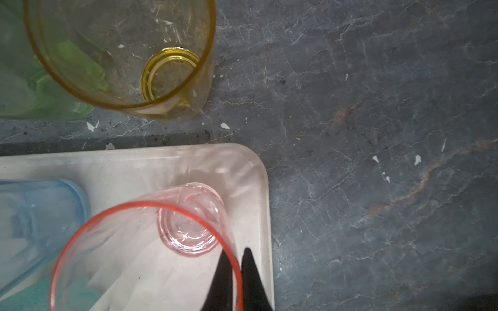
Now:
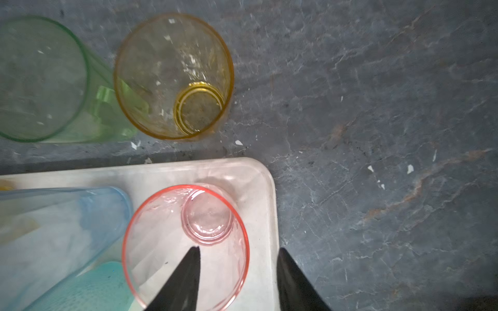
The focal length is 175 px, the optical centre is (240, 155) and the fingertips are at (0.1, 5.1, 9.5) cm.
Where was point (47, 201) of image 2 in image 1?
out of view
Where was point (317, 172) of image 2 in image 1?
[316, 162]
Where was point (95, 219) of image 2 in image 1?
[35, 220]
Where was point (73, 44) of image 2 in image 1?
out of view
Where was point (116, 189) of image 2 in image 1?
[66, 182]
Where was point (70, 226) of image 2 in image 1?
out of view
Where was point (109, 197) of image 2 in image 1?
[56, 191]
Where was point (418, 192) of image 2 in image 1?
[424, 185]
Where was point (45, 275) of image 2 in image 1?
out of view
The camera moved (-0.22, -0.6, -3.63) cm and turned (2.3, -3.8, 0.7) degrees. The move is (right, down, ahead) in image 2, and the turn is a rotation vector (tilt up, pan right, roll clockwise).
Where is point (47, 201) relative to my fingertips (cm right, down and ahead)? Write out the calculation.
Same point in image 1: out of view, so can't triangulate
Depth ≈ 12.0 cm
Right of the camera ≈ -13.3 cm
Down from the camera ≈ 2.9 cm
Offset = (right, down, depth) - fingertips = (-13.3, 2.9, 12.0) - (0.1, 5.1, 9.5) = (-13.4, -2.2, 2.5) cm
Would closing now pinch that exact spot? no
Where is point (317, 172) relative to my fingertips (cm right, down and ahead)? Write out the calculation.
Same point in image 1: (316, 162)
Lens distortion: small
With the camera's turn undone = (316, 162) rotated by (-2.3, 3.8, -0.7) degrees = (331, 168)
Disparity in x = 331 - 317 = 14 px
Pixels from centre = 331 - 240 = 91 px
Depth = (focal length * move right - pixels from centre * move ahead) / disparity = (175 * (-0.22) - 91 * (-3.63)) / 14 = (-38.5 - (-330.33)) / 14 = 291.83 / 14 = 20.8 cm
Right of the camera = (x - centre x) * depth / focal length = (317 - 240) * 20.8 / 175 = 9.2 cm
Down from the camera = (y - centre y) * depth / focal length = (172 - 155) * 20.8 / 175 = 2.0 cm
Offset = (right, down, depth) - fingertips = (9.2, 2.0, 20.8) - (0.1, 5.1, 9.5) = (9.1, -3.1, 11.3) cm
Would closing now pinch that exact spot? no
